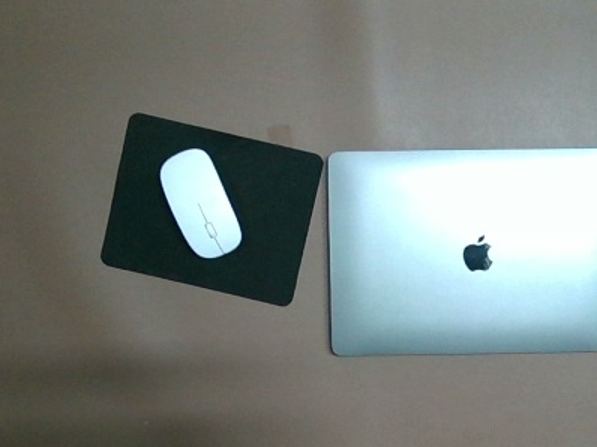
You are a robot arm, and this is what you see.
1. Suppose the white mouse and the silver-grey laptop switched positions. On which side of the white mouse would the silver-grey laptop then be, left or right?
Left.
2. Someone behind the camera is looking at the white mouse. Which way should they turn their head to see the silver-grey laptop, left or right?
Right.
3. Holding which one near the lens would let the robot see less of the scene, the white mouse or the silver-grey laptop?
The silver-grey laptop.
